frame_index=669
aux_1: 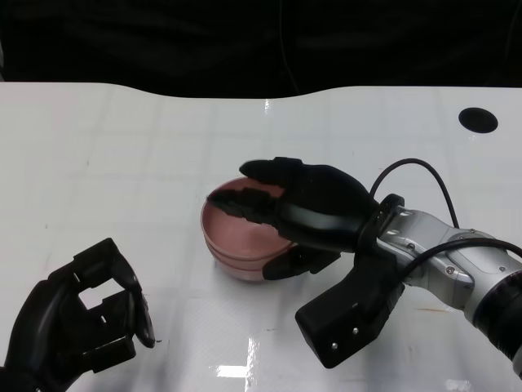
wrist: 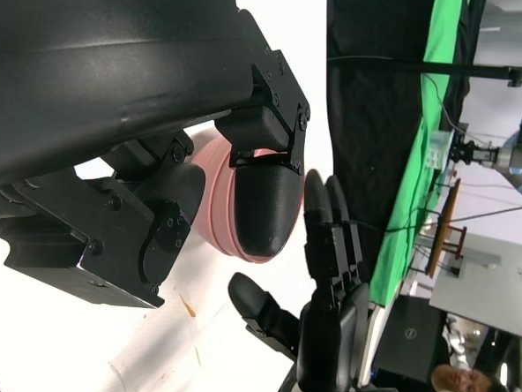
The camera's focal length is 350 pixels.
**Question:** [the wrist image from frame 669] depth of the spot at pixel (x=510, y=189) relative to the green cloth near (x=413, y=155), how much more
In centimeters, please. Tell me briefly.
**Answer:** By about 101.3 cm.

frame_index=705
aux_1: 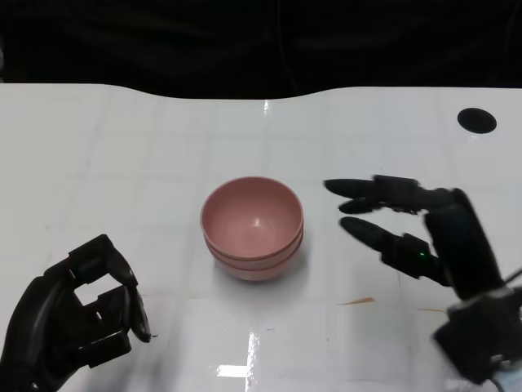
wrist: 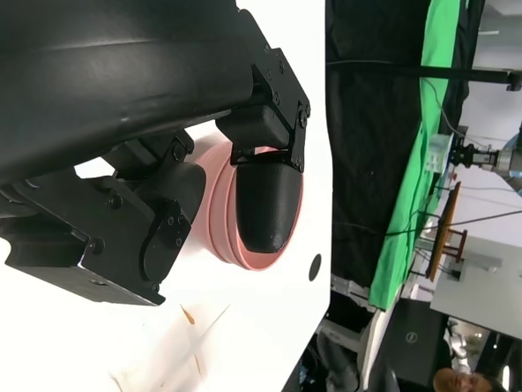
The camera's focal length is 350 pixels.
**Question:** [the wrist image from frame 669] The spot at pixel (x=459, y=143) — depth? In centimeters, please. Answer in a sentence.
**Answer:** It's roughly 128.7 cm from the lens.

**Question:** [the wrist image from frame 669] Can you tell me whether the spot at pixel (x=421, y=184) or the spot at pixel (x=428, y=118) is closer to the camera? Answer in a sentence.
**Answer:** The nearer one is the spot at pixel (x=428, y=118).

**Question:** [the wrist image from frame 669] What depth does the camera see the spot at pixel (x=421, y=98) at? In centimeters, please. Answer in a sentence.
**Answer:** It's about 79.9 cm away.

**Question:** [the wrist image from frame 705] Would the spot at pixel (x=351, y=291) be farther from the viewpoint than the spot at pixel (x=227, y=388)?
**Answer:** yep

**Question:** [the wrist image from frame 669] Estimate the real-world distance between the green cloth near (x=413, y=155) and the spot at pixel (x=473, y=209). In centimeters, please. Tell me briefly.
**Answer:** Around 144.9 cm, point to point.

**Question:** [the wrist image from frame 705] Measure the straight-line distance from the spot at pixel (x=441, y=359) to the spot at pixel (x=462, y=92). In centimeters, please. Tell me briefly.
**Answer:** Around 105.6 cm, point to point.

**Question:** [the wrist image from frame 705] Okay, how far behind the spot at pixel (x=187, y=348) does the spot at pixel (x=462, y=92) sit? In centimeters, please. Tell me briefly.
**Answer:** Looks like 76.9 cm.

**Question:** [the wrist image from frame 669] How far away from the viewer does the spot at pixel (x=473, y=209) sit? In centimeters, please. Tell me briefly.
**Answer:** Somewhere near 204.2 cm.

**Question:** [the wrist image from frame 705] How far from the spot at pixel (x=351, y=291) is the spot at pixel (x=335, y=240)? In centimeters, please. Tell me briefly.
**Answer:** Somewhere around 21.1 cm.

